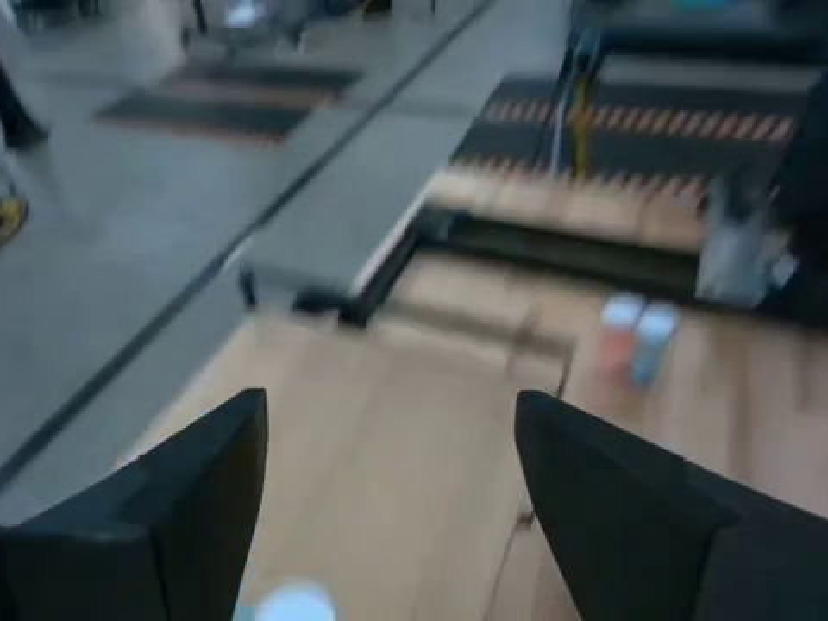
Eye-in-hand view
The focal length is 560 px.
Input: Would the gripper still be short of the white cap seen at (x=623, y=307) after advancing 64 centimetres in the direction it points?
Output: No.
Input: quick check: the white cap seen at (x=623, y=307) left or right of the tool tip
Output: right
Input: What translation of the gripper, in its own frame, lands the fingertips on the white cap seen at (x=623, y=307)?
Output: Right 21.4 centimetres; down 9.1 centimetres; forward 32.6 centimetres.
